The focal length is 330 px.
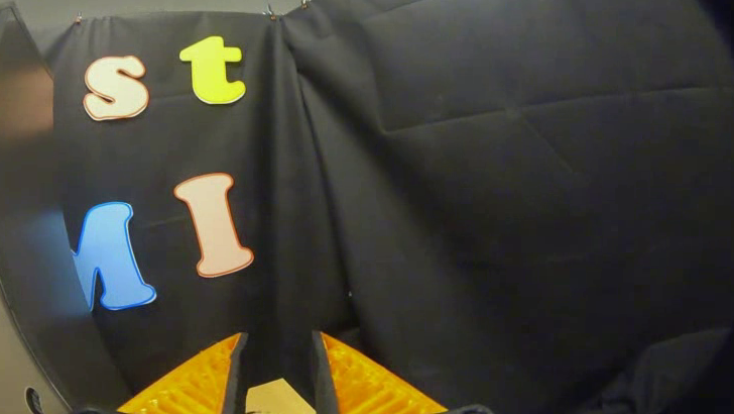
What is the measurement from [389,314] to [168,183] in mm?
655

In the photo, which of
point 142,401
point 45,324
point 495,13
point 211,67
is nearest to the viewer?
point 142,401

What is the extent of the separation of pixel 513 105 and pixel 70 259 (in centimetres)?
90.7

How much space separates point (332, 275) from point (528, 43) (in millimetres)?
816

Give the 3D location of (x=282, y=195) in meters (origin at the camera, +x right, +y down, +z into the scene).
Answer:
(-0.224, -0.035, 0.836)

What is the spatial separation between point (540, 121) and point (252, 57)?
2.711 ft

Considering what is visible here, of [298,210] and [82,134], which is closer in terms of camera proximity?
[82,134]

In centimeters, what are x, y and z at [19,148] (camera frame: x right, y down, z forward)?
(-40.6, -8.3, 20.6)

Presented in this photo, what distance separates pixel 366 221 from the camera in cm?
79.1

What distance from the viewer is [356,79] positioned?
2.603 feet

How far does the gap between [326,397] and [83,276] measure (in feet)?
2.287

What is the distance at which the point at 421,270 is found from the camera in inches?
29.35

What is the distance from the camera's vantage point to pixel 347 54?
81.2cm

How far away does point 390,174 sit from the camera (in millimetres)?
774

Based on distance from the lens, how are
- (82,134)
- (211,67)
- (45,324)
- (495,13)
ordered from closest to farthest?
1. (45,324)
2. (82,134)
3. (495,13)
4. (211,67)

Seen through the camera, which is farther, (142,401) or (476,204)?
(476,204)

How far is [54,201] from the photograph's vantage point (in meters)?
0.335

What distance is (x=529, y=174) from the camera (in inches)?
23.86

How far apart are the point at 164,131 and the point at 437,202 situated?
675mm

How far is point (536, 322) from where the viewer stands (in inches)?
24.42

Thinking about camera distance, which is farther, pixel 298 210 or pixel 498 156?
pixel 298 210

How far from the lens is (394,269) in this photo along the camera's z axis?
770 millimetres

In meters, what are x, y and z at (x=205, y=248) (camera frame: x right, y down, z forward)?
(-0.382, 0.117, 0.692)
